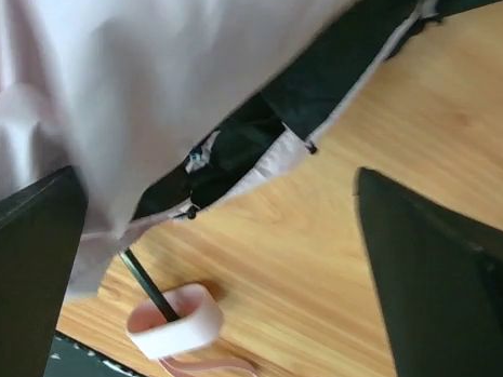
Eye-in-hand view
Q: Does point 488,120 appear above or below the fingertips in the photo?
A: above
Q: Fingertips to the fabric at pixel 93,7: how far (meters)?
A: 0.069
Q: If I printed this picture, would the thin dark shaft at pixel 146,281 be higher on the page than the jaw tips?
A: no
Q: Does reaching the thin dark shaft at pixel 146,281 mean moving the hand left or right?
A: left
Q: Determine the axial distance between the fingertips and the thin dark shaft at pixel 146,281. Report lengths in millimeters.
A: 13
